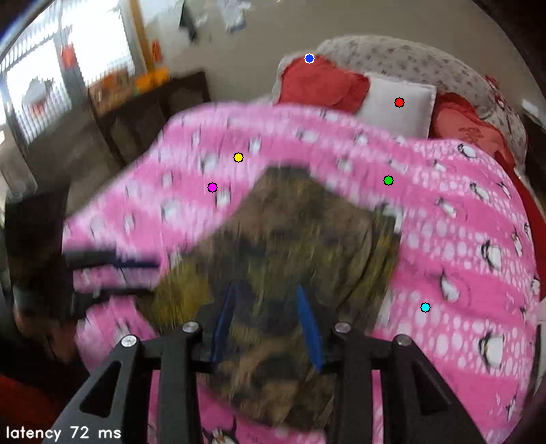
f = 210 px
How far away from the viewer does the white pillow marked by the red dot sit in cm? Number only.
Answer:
52.3
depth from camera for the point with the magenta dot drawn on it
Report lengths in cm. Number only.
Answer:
39.8
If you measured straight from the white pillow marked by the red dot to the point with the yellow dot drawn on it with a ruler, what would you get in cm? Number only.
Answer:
63.4
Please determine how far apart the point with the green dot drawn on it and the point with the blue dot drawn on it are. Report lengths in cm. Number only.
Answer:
80.7
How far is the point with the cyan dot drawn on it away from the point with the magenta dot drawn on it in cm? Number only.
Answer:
41.0
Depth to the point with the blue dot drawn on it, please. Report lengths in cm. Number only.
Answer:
68.5
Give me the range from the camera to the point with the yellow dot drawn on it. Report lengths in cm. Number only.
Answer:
41.3
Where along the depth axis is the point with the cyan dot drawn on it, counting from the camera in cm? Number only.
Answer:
18.7
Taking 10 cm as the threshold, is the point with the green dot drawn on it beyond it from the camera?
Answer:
yes
